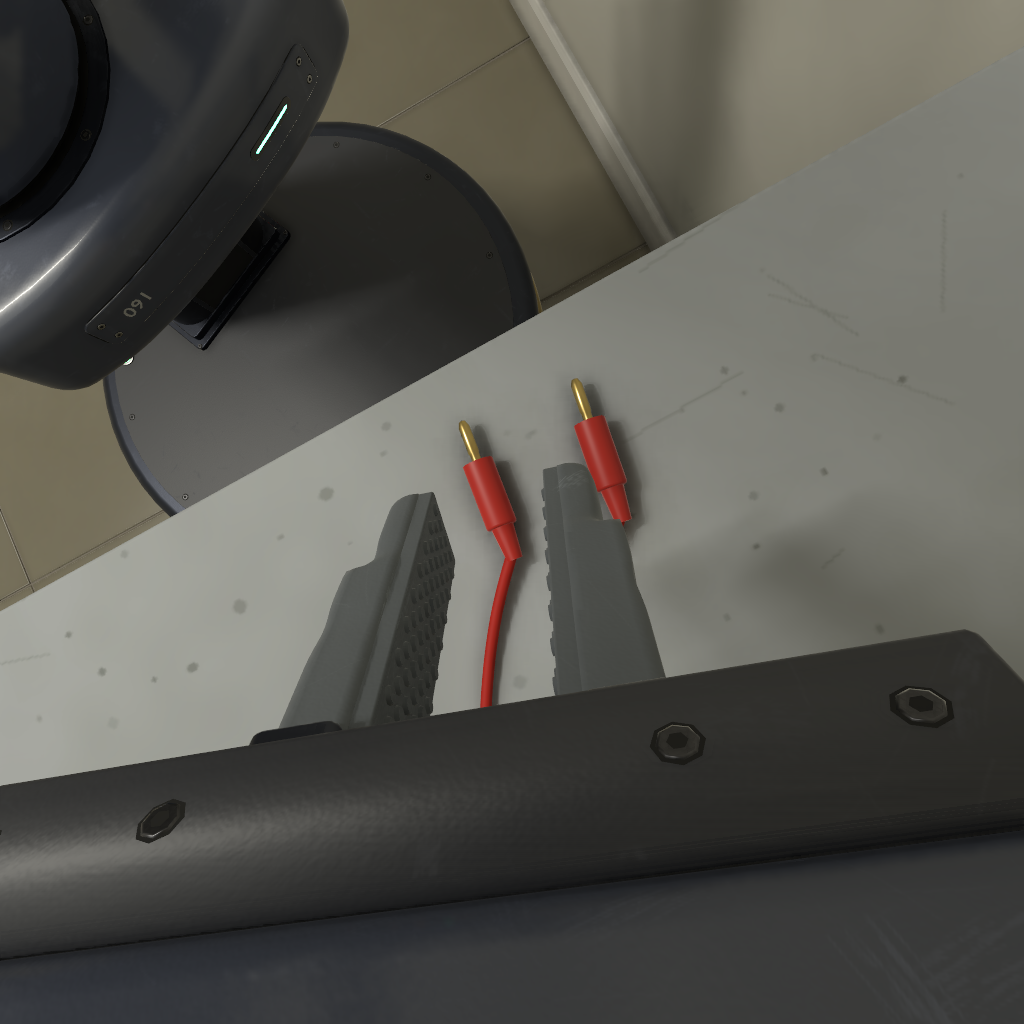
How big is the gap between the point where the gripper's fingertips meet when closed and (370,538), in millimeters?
97

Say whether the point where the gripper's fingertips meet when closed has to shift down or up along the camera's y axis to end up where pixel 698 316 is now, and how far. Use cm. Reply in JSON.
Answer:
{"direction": "up", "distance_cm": 6.9}

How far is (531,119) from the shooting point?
1.078 meters

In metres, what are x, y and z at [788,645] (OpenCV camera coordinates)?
(0.091, 0.044, 0.219)

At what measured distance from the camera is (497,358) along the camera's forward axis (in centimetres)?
23.8

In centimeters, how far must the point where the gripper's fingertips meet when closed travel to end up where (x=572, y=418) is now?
8.7

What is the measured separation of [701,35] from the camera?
1.998 feet

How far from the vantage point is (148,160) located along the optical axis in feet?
1.052

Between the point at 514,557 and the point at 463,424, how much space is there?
49 mm

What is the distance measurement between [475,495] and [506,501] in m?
0.011

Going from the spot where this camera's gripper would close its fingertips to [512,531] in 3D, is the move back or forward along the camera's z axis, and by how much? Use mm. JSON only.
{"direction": "forward", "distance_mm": 69}

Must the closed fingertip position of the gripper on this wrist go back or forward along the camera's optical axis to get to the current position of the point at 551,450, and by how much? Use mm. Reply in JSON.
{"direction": "forward", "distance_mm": 77}

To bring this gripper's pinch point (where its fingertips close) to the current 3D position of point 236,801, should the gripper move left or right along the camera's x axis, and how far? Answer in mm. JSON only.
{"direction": "left", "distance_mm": 24}

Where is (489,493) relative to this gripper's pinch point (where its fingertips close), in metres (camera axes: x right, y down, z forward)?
(-0.004, -0.007, 0.068)

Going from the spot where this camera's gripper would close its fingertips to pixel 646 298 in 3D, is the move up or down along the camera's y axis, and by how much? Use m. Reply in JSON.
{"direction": "up", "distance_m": 0.076}

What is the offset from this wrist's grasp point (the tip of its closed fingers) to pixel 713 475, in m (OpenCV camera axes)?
(0.072, -0.013, 0.069)

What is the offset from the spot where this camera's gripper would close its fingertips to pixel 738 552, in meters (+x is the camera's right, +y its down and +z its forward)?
(0.079, 0.013, 0.066)

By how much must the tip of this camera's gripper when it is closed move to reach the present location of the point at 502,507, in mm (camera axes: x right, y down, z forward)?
(0, -3, 68)

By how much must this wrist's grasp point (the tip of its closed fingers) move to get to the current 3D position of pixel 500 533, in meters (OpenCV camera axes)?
(0.000, 0.006, 0.069)
